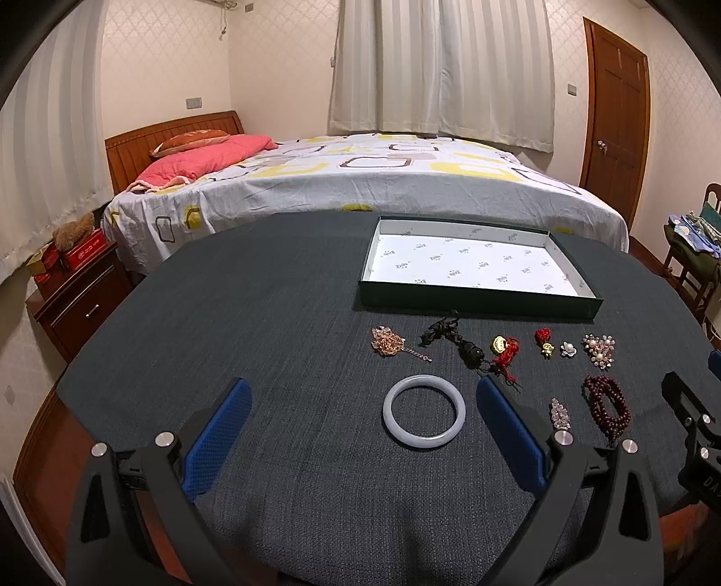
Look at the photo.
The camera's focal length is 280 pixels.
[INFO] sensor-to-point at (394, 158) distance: 83.4 cm
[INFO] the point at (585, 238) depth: 54.0 cm
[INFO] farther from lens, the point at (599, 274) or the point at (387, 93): the point at (387, 93)
